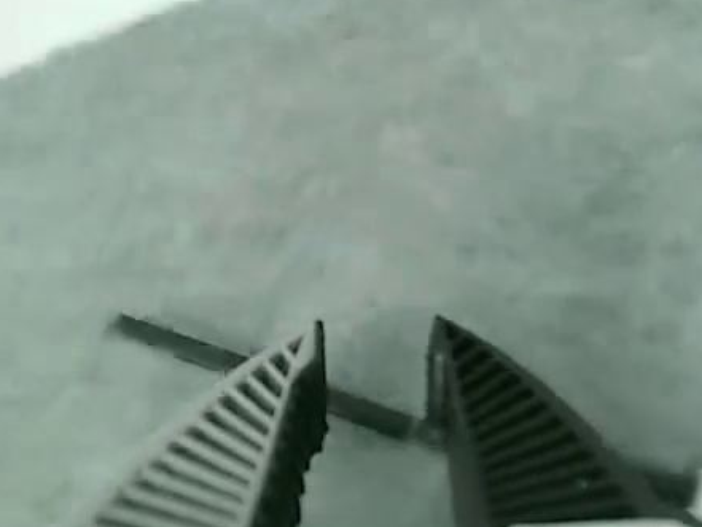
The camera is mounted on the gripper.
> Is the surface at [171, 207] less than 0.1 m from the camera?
no
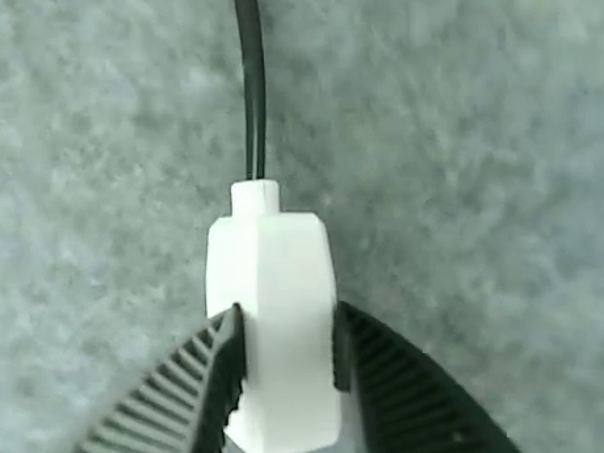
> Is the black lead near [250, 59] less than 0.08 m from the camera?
no
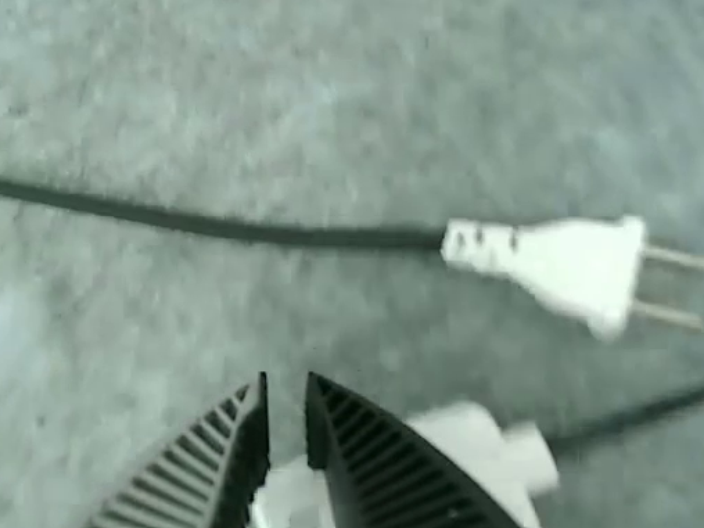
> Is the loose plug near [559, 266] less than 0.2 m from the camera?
yes
